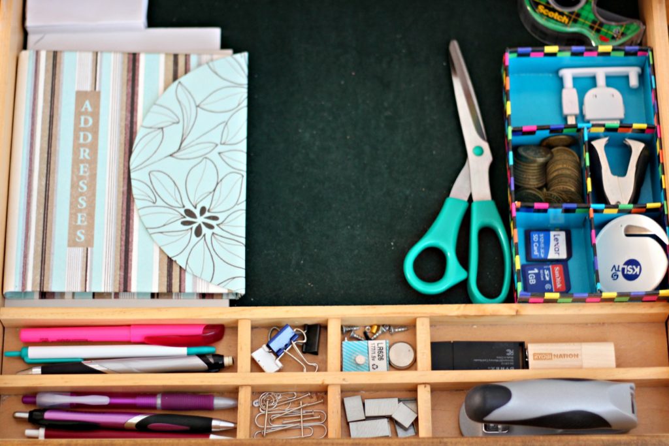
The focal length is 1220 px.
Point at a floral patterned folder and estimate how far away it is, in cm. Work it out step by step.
Location: (128, 175)
Edges: (83, 298), (172, 55)
Apparent span = sqrt((172 - 83)**2 + (298 - 55)**2) = 259 px
Real span ~ 18.4 cm
Depth = focal length * real span / apparent span = 1220 * 18.4 / 259 = 86.7 cm
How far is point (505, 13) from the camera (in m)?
0.931
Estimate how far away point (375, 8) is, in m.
0.932
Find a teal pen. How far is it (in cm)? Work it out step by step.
Location: (101, 352)
Edges: (4, 354), (215, 350)
Apparent span = sqrt((215 - 4)**2 + (354 - 350)**2) = 211 px
Real span ~ 14.4 cm
Depth = focal length * real span / apparent span = 1220 * 14.4 / 211 = 83.3 cm
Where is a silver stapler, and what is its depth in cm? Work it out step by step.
Location: (549, 409)
Edges: (460, 413), (635, 405)
Apparent span = sqrt((635 - 460)**2 + (413 - 405)**2) = 175 px
Real span ~ 11.2 cm
Depth = focal length * real span / apparent span = 1220 * 11.2 / 175 = 78.1 cm
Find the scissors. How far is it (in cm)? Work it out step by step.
Location: (460, 198)
Edges: (456, 42), (472, 301)
Apparent span = sqrt((472 - 456)**2 + (301 - 42)**2) = 259 px
Real span ~ 18.5 cm
Depth = focal length * real span / apparent span = 1220 * 18.5 / 259 = 87.1 cm
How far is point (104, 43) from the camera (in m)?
0.908
